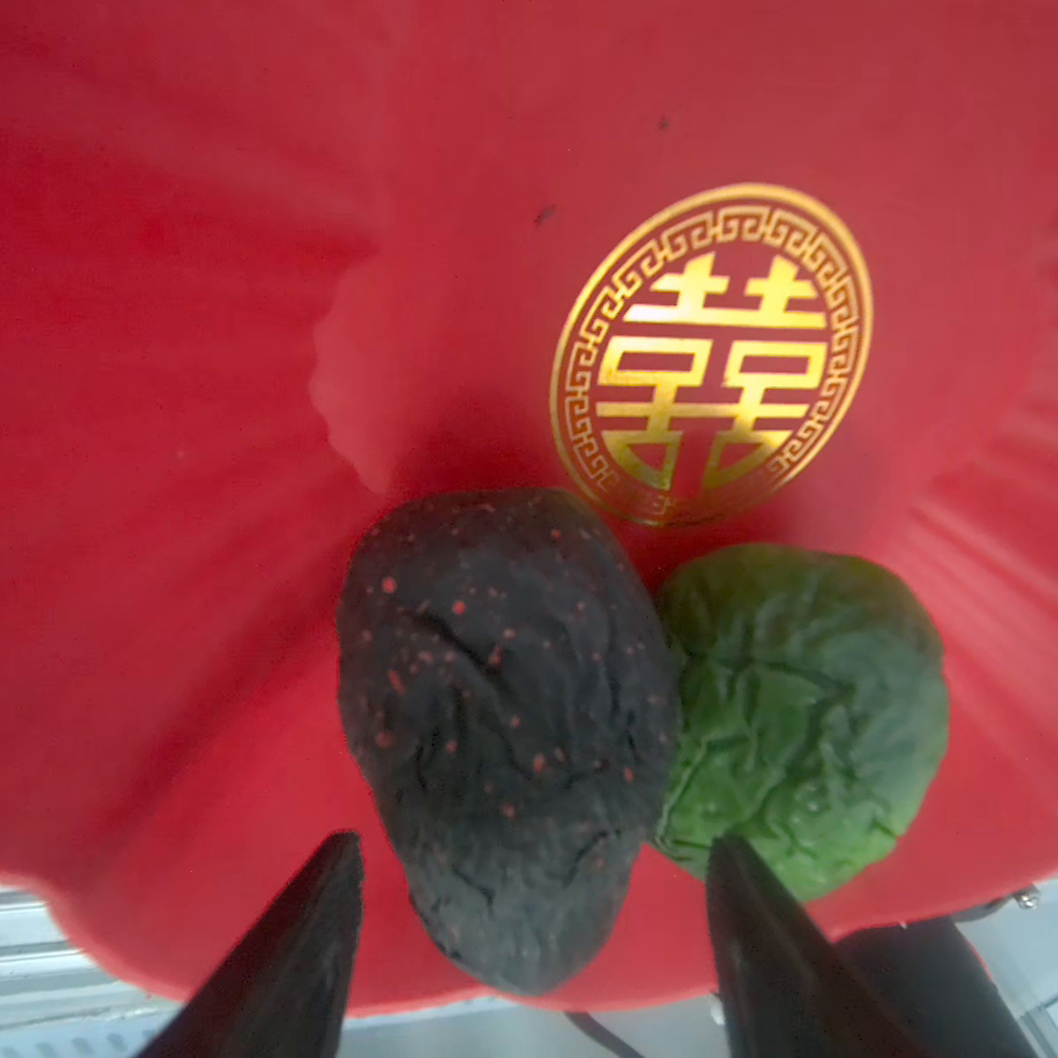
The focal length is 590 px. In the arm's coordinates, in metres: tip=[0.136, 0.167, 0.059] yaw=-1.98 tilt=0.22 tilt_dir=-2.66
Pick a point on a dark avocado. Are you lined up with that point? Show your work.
Dark avocado: at (510, 733)
Where the gripper would land: (545, 867)
Gap right in the picture ~ -0.005 m
Gap up in the picture ~ 0.031 m
Picture right, in the arm's axes = (cos(yaw), sin(yaw)) = (cos(-1.98), sin(-1.98)) = (-0.398, -0.917)
Picture up, in the arm's axes = (-sin(yaw), cos(yaw)) = (0.917, -0.398)
Move = gap right * picture right + gap up * picture up = -0.005 * (-0.398, -0.917) + 0.031 * (0.917, -0.398) = (0.030, -0.008) m
New position = tip + move = (0.136, 0.167) + (0.030, -0.008) = (0.166, 0.159) m
Distance to move = sqrt(0.030**2 + (-0.008)**2) = 0.031 m
Lined up (within 0.02 m)? 0.031 >= 0.02, so no
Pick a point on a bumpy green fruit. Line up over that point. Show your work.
Bumpy green fruit: at (806, 715)
Where the gripper would land: (545, 867)
Gap right in the picture ~ 0.042 m
Gap up in the picture ~ 0.021 m
Picture right, in the arm's axes = (cos(yaw), sin(yaw)) = (cos(-1.98), sin(-1.98)) = (-0.398, -0.917)
Picture up, in the arm's axes = (-sin(yaw), cos(yaw)) = (0.917, -0.398)
Move = gap right * picture right + gap up * picture up = 0.042 * (-0.398, -0.917) + 0.021 * (0.917, -0.398) = (0.003, -0.047) m
New position = tip + move = (0.136, 0.167) + (0.003, -0.047) = (0.139, 0.120) m
Distance to move = sqrt(0.003**2 + (-0.047)**2) = 0.047 m
Lined up before moving (within 0.02 m)? 0.047 >= 0.02, so no
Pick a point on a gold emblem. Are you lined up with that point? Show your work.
Gold emblem: at (710, 353)
Where the gripper would land: (545, 867)
Gap right in the picture ~ 0.038 m
Gap up in the picture ~ 0.060 m
Picture right, in the arm's axes = (cos(yaw), sin(yaw)) = (cos(-1.98), sin(-1.98)) = (-0.398, -0.917)
Picture up, in the arm's axes = (-sin(yaw), cos(yaw)) = (0.917, -0.398)
Move = gap right * picture right + gap up * picture up = 0.038 * (-0.398, -0.917) + 0.060 * (0.917, -0.398) = (0.040, -0.059) m
New position = tip + move = (0.136, 0.167) + (0.040, -0.059) = (0.176, 0.108) m
Distance to move = sqrt(0.040**2 + (-0.059)**2) = 0.071 m
Lined up (within 0.02 m)? 0.071 >= 0.02, so no
